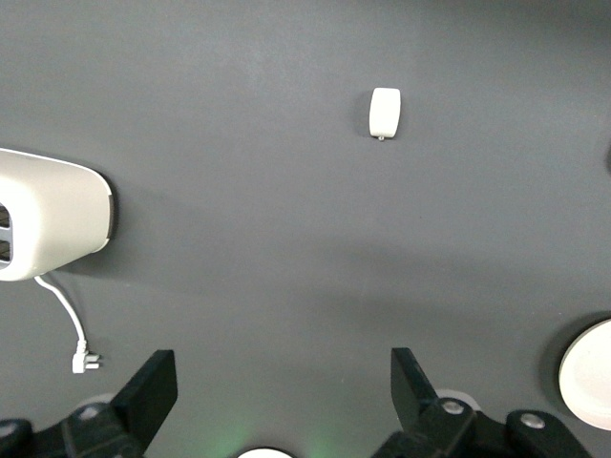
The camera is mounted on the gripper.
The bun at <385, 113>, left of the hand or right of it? right
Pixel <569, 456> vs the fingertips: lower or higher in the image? lower
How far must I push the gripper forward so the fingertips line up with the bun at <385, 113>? 13.1 inches
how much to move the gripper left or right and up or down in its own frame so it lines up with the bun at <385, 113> right 4.3 inches, up 7.5 inches
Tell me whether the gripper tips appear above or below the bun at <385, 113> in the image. below
